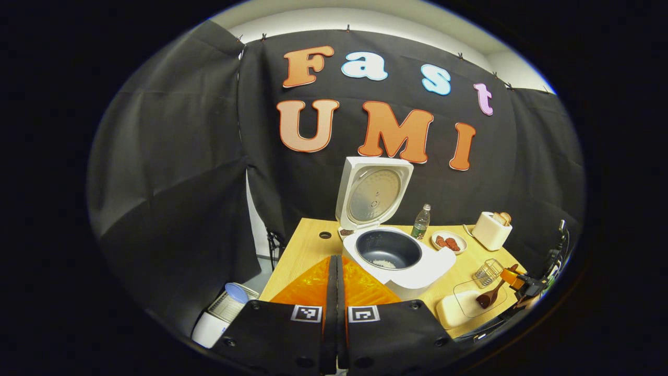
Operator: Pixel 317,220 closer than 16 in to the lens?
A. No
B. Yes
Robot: A. No
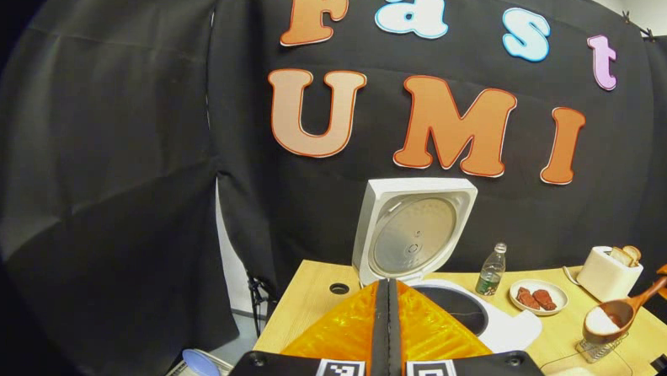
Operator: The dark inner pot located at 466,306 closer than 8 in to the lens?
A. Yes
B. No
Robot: B. No
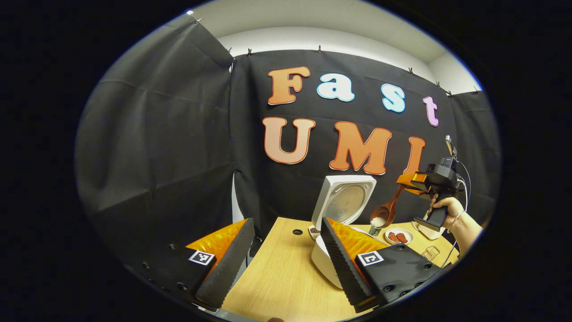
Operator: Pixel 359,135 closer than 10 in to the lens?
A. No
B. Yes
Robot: A. No
